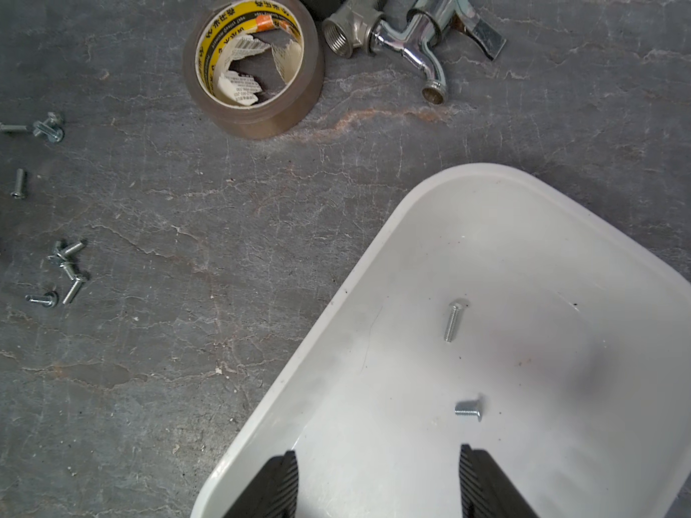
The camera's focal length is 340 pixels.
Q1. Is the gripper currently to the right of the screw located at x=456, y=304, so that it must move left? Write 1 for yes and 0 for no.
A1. 0

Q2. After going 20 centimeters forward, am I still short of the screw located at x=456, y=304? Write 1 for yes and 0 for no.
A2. 0

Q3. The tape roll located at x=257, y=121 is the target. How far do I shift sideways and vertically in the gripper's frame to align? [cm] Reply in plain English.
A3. The in-plane displacement from the gripper axis to the tape roll located at x=257, y=121 amounts to 8.5 centimeters left and 8.1 centimeters up.

